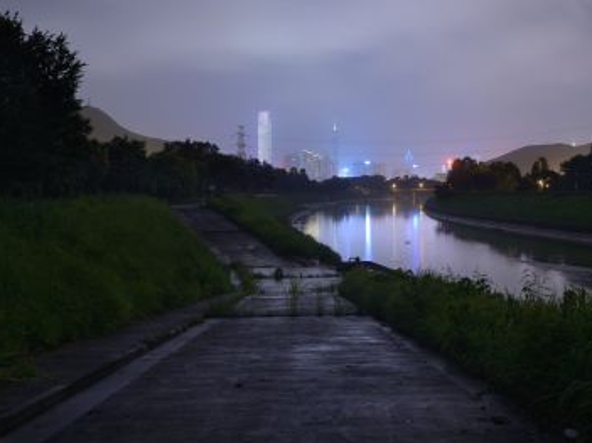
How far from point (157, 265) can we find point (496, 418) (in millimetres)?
14445

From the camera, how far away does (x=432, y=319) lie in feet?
36.2

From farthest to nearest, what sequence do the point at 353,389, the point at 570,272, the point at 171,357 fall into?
the point at 570,272 > the point at 171,357 > the point at 353,389

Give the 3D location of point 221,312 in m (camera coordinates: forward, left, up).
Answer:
(16.11, 1.52, -1.90)

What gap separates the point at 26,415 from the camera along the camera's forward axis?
21.6ft

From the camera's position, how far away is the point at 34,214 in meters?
14.9

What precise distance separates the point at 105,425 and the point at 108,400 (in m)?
1.09

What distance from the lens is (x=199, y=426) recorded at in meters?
6.10

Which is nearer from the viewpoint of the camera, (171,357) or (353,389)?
(353,389)

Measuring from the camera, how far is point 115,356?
9.38m

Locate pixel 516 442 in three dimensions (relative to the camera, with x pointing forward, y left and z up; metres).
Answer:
(5.43, -1.62, -1.62)

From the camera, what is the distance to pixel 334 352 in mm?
10247

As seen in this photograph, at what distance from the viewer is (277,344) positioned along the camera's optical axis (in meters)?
11.3

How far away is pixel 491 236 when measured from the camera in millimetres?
71453

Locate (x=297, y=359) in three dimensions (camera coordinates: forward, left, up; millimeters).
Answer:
(9707, -37, -1760)

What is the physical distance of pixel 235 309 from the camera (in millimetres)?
17068

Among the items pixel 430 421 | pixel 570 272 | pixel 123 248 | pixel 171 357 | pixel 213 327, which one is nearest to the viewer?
pixel 430 421

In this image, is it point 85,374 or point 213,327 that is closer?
point 85,374

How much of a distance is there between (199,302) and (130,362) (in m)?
10.4

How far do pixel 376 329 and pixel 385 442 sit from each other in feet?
24.9

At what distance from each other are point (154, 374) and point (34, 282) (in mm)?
3059

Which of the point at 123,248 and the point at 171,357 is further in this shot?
the point at 123,248

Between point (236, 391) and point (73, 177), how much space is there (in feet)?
122
